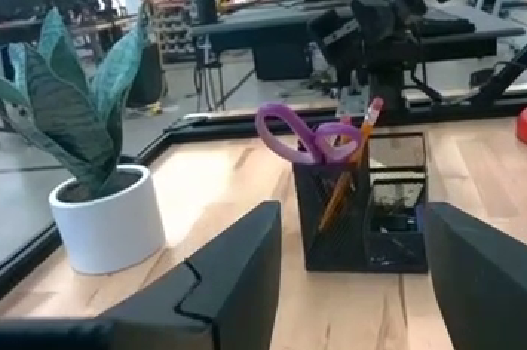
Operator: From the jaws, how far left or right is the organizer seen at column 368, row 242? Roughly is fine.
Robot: 4 centimetres to the right.
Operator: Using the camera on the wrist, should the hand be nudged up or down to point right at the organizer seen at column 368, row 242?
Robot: Down.
